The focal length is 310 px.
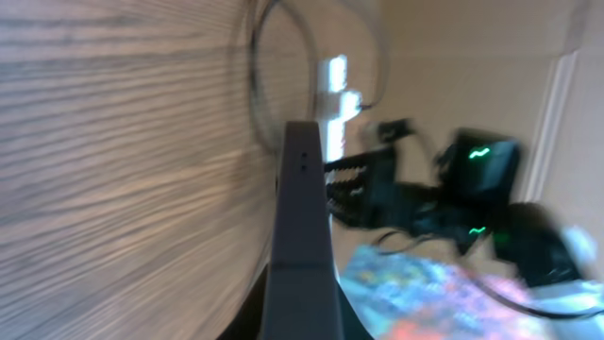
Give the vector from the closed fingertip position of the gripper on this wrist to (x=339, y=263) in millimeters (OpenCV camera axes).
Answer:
(98, 212, 722)

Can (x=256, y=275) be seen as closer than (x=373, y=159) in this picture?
No

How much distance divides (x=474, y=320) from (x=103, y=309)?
1.071 metres

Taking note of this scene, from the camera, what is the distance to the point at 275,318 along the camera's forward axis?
0.062m

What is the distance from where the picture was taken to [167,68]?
252mm

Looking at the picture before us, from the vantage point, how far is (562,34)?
0.674 m

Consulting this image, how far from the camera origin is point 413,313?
3.344ft

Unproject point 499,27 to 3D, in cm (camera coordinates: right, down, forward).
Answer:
(46.8, -33.9, 72.1)

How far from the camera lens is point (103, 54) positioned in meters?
0.205

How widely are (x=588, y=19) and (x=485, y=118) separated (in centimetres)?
26.9

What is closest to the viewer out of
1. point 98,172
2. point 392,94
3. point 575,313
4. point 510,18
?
point 98,172

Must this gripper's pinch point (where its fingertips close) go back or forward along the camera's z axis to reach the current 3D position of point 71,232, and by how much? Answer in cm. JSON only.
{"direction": "forward", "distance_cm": 10.7}

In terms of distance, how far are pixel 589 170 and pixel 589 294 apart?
57.3 cm

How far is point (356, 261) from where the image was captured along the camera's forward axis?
3.445 ft

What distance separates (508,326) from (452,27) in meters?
0.887

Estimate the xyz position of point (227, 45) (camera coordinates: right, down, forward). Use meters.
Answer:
(-0.077, -0.128, 0.315)

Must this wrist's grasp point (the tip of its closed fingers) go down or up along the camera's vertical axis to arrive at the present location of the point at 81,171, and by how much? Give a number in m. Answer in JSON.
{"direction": "up", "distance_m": 0.033}

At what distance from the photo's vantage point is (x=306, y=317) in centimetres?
6.3

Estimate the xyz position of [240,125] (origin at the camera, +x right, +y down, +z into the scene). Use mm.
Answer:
(-72, -52, 350)

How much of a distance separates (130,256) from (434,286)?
97.6 centimetres

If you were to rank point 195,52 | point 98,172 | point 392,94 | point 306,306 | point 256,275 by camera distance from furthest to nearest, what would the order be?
point 392,94, point 256,275, point 195,52, point 98,172, point 306,306

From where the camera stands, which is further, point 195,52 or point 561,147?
point 561,147

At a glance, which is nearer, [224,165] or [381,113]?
[224,165]

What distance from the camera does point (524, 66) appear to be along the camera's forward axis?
0.717 m

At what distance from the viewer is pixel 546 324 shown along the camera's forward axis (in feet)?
1.068

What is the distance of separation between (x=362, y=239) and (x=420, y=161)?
0.327 metres

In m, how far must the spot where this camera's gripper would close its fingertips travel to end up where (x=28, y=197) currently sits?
0.181
